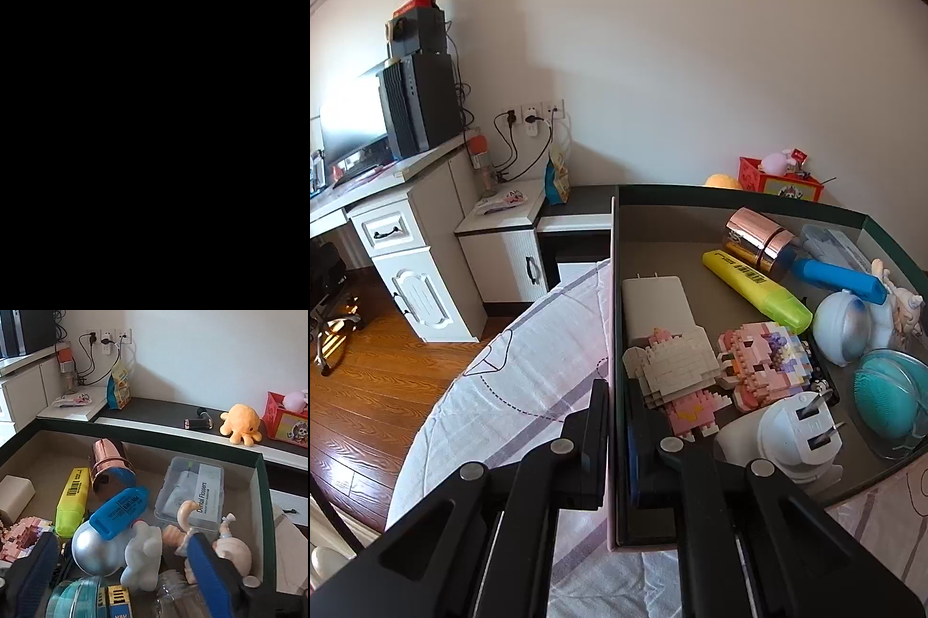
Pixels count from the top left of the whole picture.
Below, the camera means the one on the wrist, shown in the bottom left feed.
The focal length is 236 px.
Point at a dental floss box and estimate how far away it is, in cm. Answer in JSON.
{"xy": [190, 494], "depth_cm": 20.9}
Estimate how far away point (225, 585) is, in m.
0.07
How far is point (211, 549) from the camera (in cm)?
9.4
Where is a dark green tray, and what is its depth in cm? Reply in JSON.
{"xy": [149, 441], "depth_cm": 25.9}
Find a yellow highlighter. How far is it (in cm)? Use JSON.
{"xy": [72, 506], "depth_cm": 21.2}
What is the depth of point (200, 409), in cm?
106.5
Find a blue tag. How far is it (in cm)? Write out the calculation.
Position in the image: (119, 511)
Edges: (110, 498), (132, 523)
Span in pixels = sqrt((132 - 110)^2 + (523 - 498)^2) = 33 px
Actual span ≈ 2.5 cm
Depth = focal length * actual span / span in pixels = 236 * 2.5 / 33 = 17.9 cm
